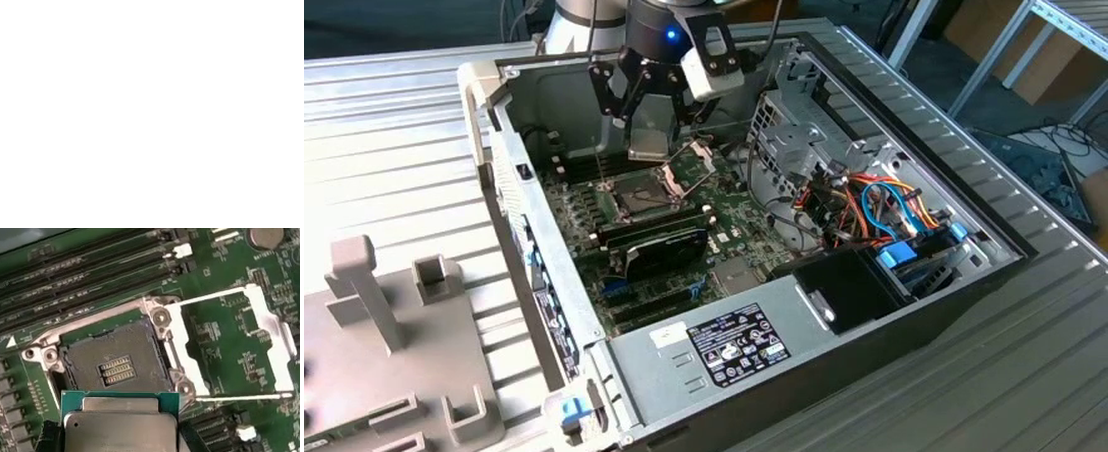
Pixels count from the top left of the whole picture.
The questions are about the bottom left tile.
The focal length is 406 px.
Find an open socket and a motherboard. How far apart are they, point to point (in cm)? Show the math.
Open socket: at (111, 364), depth: about 25.2 cm
Motherboard: at (233, 307), depth: about 25.3 cm
Difference in the image plane: about 8.4 cm
Depth difference = 25.3 - 25.2 = 0.1 cm
Straight-line distance = sqrt(difference in the image plane^2 + depth difference^2) = sqrt(8.4^2 + 0.1^2) = 8.4 cm
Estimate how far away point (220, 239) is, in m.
0.250
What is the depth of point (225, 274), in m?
0.252
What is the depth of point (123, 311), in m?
0.251
